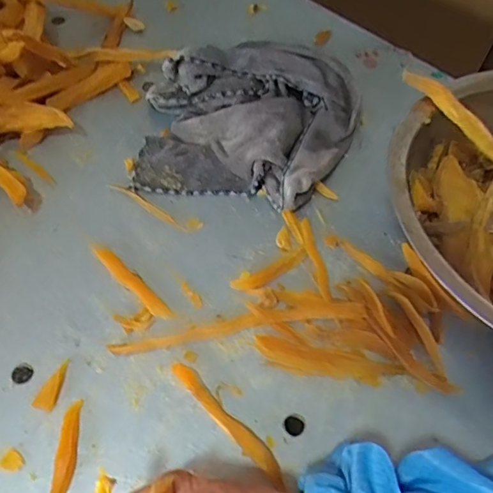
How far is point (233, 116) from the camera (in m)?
0.46
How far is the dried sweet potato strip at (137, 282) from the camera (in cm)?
40.0
